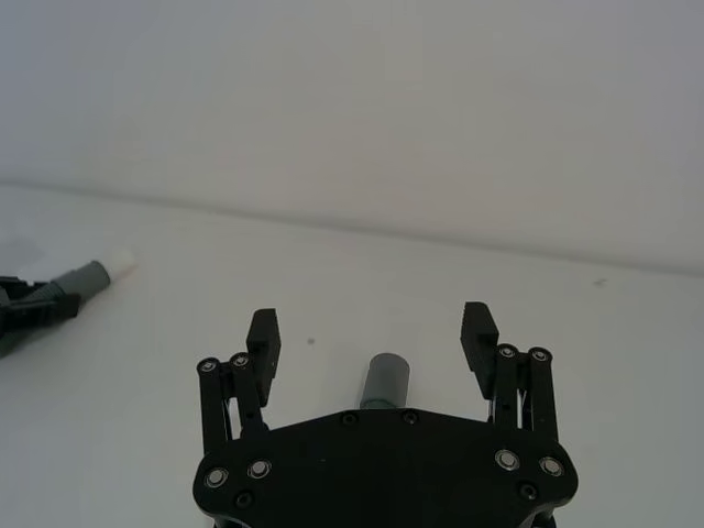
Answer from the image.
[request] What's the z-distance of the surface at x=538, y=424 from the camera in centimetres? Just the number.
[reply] 12.7
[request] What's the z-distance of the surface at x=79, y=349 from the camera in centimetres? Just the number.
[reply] 32.1
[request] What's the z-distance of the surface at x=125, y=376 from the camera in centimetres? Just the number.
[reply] 30.4
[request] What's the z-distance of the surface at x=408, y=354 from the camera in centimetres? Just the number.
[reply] 32.9
